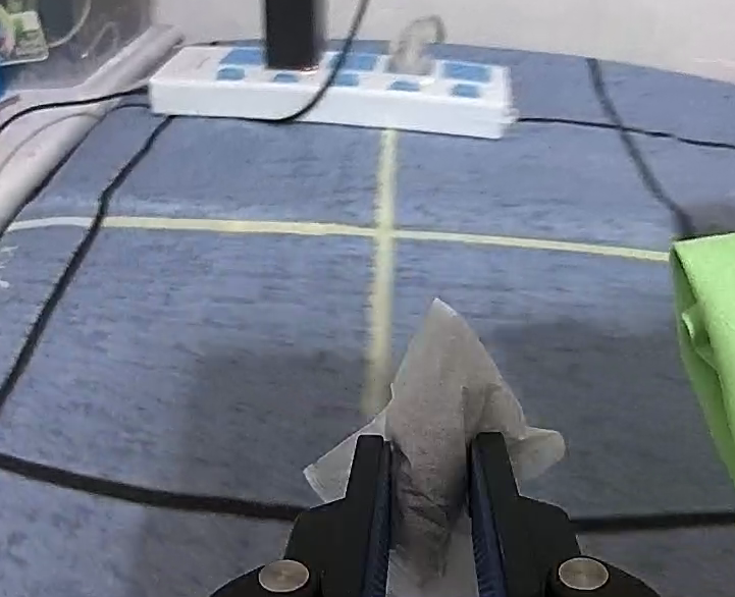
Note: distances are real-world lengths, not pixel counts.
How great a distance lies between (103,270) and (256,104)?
0.176 m

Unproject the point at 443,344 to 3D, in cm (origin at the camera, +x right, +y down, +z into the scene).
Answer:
(1.6, 1.0, 12.9)

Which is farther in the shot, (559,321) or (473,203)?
(473,203)

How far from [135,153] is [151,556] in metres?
0.277

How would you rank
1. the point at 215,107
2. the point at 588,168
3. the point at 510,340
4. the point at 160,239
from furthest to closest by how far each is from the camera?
1. the point at 215,107
2. the point at 588,168
3. the point at 160,239
4. the point at 510,340

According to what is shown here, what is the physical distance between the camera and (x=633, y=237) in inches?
12.87

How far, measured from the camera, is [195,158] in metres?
0.386

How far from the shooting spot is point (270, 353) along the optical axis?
0.878 feet

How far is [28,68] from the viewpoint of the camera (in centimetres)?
48.9

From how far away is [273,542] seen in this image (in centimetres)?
20.5

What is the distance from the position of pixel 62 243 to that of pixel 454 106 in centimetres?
26.0

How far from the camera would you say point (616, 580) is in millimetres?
73

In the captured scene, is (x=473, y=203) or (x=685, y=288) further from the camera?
(x=473, y=203)

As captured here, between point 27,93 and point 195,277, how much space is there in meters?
0.349

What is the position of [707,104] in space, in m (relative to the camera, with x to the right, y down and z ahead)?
(0.286, -0.166, 0.459)

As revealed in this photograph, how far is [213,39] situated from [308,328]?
1.574 feet

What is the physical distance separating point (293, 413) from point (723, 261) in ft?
0.575

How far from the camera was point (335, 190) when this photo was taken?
356 mm

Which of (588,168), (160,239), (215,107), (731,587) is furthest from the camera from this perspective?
(215,107)

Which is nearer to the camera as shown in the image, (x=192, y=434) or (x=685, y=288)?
(x=685, y=288)

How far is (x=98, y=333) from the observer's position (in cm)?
27.3

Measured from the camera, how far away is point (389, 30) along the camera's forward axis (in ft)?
1.963

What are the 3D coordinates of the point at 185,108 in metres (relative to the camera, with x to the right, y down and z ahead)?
(-0.134, -0.136, 0.428)
